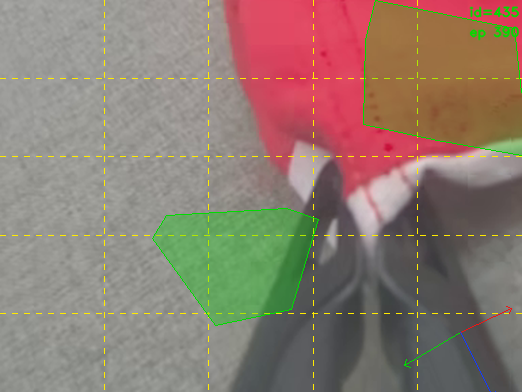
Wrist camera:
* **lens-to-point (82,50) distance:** 16.7 centimetres.
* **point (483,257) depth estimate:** 11.0 centimetres.
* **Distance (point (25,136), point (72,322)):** 4.9 centimetres.
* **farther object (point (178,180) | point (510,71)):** Point (178,180).
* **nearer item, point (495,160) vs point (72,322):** Point (495,160).
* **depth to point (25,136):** 15.9 centimetres.
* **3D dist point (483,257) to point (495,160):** 2.1 centimetres.
